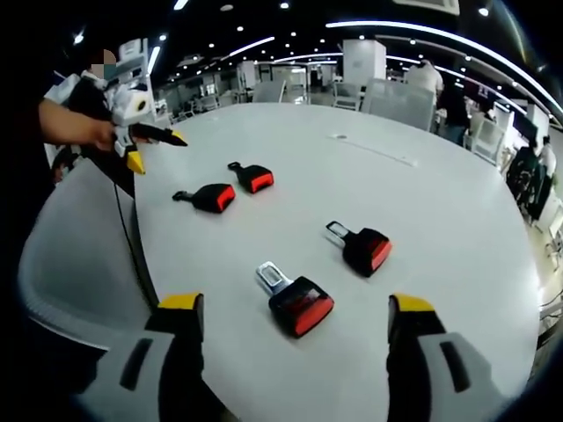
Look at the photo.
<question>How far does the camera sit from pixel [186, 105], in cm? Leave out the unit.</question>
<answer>417.2</answer>
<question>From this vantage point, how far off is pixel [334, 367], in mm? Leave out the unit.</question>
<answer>120</answer>
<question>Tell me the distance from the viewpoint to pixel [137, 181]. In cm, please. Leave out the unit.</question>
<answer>44.5</answer>
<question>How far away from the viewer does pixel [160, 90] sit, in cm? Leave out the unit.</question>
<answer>409.1</answer>
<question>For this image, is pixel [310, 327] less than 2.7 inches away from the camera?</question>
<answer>No</answer>
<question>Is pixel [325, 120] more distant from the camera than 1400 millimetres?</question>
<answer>No</answer>
